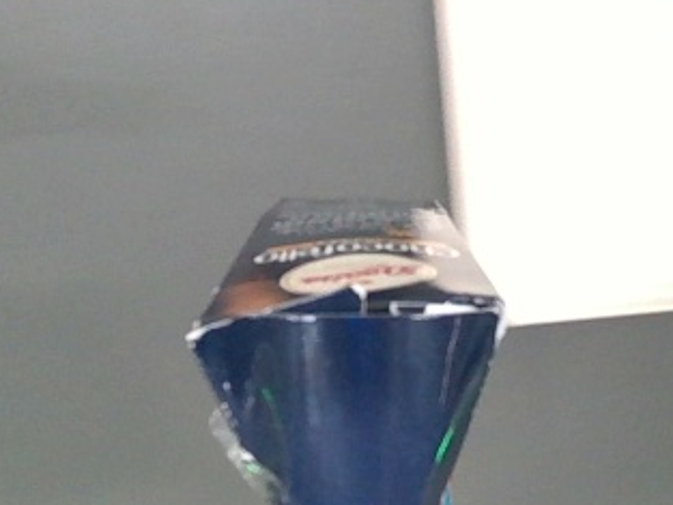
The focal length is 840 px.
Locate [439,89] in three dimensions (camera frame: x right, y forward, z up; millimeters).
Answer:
(63, 503, 99)

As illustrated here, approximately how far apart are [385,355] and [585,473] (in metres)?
0.501

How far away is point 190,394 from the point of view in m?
0.561

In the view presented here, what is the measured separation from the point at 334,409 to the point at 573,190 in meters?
0.433

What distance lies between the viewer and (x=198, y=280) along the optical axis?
21.26 inches

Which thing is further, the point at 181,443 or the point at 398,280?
the point at 181,443

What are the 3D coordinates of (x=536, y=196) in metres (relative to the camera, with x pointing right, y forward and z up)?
(0.126, 0.515, 0.035)

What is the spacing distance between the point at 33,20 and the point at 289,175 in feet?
0.558

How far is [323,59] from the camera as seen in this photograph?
0.501 metres

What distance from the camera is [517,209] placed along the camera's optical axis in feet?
1.698

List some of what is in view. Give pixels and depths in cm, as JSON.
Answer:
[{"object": "box", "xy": [358, 372], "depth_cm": 11.1}]

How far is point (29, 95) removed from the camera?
513 millimetres

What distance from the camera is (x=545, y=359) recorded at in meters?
0.543

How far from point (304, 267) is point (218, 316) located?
21 millimetres

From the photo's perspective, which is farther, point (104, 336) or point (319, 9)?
point (104, 336)

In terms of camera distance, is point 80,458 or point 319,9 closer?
point 319,9

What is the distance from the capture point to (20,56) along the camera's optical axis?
507mm

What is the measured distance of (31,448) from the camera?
0.575 metres
